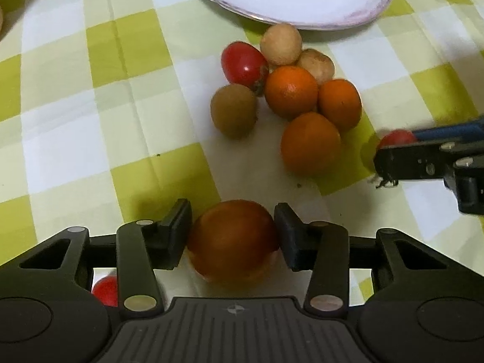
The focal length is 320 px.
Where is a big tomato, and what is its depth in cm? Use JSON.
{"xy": [234, 244], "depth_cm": 12.2}
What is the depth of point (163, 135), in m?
0.19
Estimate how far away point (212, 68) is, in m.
0.21
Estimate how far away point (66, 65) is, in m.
0.20
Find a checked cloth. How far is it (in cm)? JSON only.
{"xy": [58, 88], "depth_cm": 19.1}
